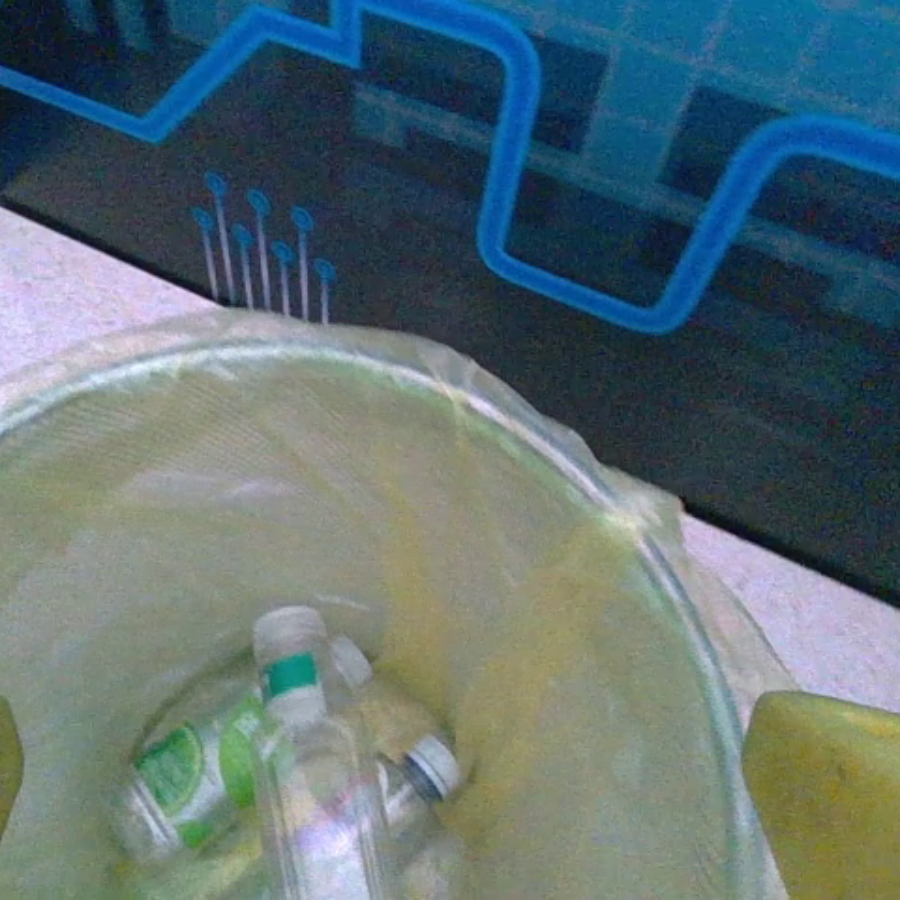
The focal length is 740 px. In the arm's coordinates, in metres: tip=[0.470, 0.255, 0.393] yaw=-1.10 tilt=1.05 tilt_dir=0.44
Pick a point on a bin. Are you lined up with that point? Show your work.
Bin: at (554, 619)
Spot straight below the gripper: (350, 883)
Offset right in the picture ≈ 0.070 m
Offset up in the picture ≈ 0.073 m
Picture right, in the arm's axes = (cos(yaw), sin(yaw)) = (cos(-1.10), sin(-1.10)) = (0.454, -0.891)
Picture up, in the arm's axes = (-sin(yaw), cos(yaw)) = (0.891, 0.454)
Move = offset right × picture right + offset up × picture up = 0.070 × (0.454, -0.891) + 0.073 × (0.891, 0.454) = (0.097, -0.029) m
New position = tip + move = (0.470, 0.255) + (0.097, -0.029) = (0.567, 0.226) m
Length of the move = √(0.097² + (-0.029)²) = 0.101 m
Lined up (within 0.02 m)? 0.101 ≥ 0.02, so no
